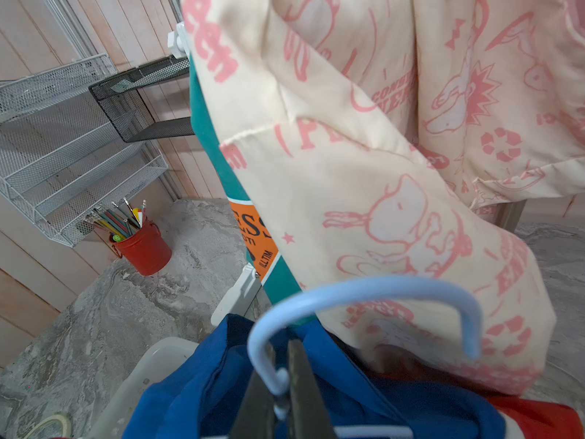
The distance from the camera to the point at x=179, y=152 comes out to 76.7 centimetres.
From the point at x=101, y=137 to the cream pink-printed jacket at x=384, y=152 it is 75.9 centimetres.
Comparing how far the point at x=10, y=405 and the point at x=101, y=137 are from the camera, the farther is the point at x=101, y=137.
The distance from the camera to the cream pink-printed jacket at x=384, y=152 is 9.1 centimetres.
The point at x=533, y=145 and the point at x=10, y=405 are 85.3 centimetres apart.
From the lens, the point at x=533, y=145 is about 18.5 centimetres away.
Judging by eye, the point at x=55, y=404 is 43.0 centimetres from the camera.
